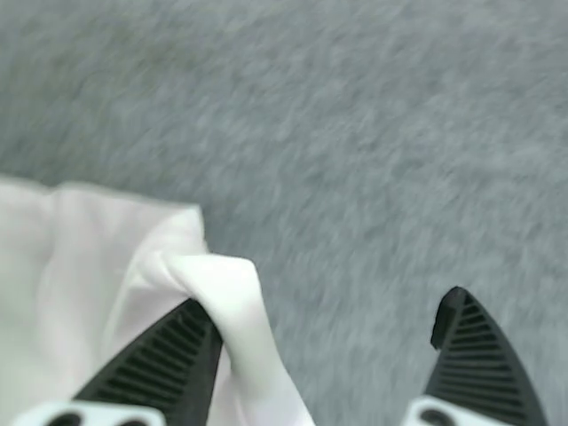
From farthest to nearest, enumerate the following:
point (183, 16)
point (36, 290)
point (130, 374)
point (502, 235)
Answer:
point (183, 16), point (502, 235), point (36, 290), point (130, 374)

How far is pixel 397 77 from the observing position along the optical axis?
0.294m

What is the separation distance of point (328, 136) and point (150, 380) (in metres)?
0.218

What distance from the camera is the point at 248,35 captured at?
304mm

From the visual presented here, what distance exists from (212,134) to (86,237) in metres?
0.104

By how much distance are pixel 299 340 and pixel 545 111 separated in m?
0.237

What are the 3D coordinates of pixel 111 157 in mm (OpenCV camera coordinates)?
(-118, -37, 265)

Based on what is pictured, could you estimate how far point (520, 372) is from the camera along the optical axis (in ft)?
0.281

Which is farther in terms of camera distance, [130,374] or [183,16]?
[183,16]

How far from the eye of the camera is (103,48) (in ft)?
0.969

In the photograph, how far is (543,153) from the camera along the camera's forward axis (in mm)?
275

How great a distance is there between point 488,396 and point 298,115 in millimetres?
229

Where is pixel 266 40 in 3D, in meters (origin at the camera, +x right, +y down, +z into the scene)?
(-0.017, -0.131, 0.303)

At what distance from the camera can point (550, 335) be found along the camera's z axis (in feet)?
0.771

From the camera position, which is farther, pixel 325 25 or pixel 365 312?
pixel 325 25

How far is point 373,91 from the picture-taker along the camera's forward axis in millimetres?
290

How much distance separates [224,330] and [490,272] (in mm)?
195

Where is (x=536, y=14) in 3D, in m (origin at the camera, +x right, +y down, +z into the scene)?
(0.196, -0.158, 0.318)

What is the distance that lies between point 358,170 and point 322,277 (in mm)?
76

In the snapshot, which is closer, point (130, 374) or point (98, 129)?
point (130, 374)

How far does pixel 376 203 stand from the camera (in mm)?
259

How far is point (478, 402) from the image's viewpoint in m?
0.081

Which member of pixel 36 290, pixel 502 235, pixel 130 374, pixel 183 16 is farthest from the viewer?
pixel 183 16
